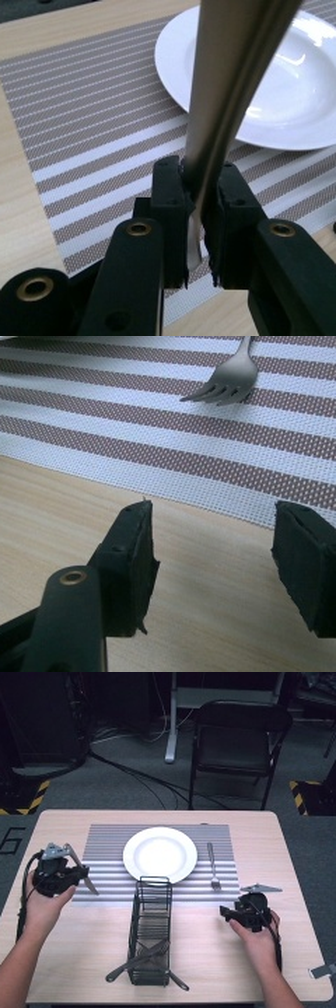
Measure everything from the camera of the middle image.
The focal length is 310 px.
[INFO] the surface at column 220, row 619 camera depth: 11 cm
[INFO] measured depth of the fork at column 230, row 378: 15 cm
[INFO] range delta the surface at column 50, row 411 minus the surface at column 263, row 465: 5 cm
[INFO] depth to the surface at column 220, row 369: 16 cm
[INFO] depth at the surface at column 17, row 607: 14 cm
